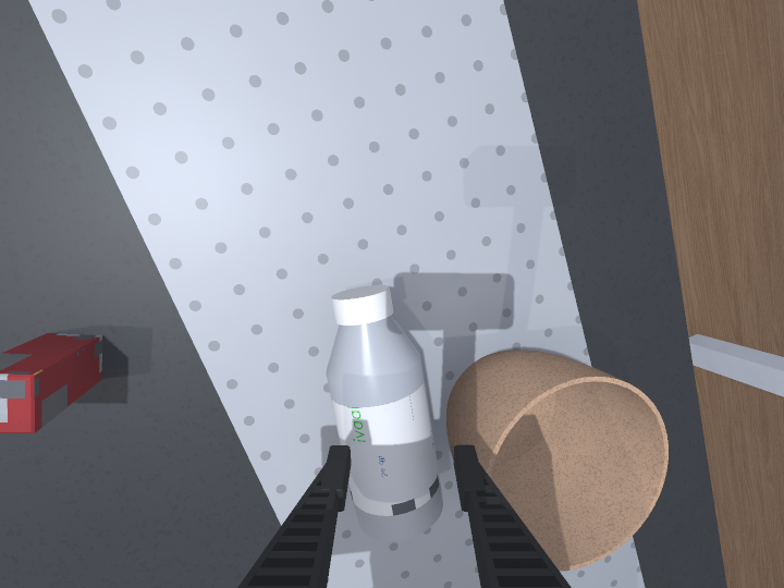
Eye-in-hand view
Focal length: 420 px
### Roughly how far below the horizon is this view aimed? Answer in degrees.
74

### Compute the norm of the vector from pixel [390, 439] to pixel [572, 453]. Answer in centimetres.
13.1

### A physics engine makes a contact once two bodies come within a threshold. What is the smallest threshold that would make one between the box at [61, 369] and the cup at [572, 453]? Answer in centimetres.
18.1

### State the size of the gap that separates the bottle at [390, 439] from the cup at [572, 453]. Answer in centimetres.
0.9

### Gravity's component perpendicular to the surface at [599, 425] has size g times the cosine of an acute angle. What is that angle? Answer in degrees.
82

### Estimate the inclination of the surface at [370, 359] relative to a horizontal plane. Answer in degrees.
28

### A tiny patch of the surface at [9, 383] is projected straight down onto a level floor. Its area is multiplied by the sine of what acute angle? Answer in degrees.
90

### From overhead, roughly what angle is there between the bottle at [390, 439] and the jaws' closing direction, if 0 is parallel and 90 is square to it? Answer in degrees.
81

